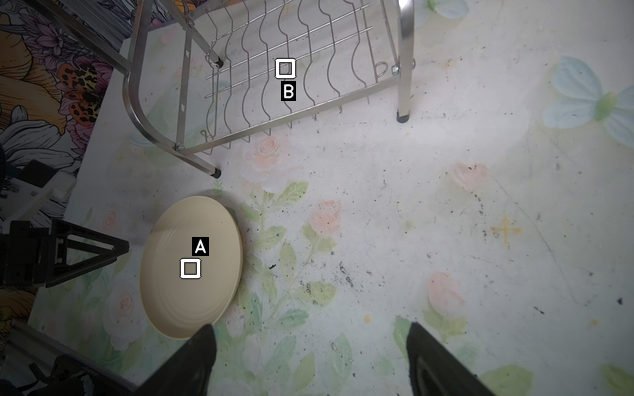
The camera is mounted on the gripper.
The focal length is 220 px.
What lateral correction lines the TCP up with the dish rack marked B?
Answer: 4.0 cm left
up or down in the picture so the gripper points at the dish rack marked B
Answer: up
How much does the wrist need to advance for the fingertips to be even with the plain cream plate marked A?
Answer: approximately 22.7 cm
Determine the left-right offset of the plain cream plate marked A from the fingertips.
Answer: 19.5 cm left
